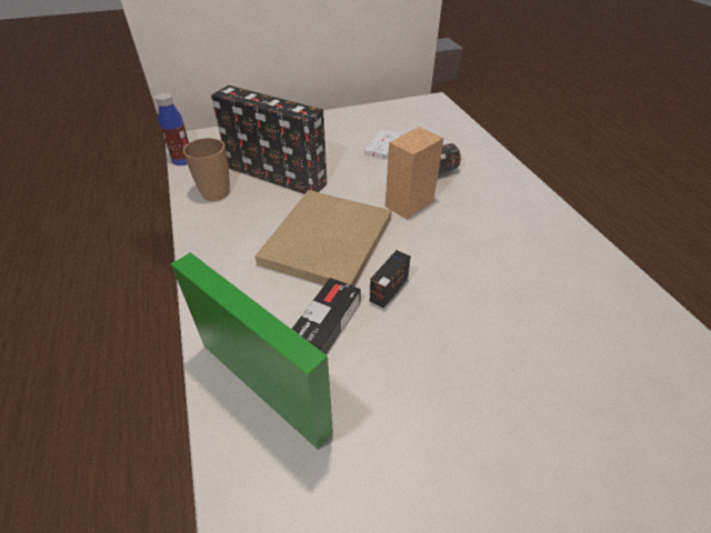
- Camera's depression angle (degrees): 45
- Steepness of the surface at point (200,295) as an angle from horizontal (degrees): 89
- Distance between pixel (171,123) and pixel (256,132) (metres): 0.183
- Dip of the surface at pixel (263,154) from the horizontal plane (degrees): 90
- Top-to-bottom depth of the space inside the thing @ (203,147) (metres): 0.091
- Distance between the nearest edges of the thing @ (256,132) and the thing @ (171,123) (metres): 0.083
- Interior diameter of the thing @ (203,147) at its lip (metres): 0.067
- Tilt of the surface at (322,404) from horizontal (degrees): 90
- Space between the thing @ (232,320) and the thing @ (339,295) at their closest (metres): 0.051
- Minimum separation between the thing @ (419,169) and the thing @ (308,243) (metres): 0.019
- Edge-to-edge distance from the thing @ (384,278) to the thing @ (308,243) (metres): 0.031
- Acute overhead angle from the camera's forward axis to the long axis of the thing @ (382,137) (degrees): 23
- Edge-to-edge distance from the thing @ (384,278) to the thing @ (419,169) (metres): 0.135
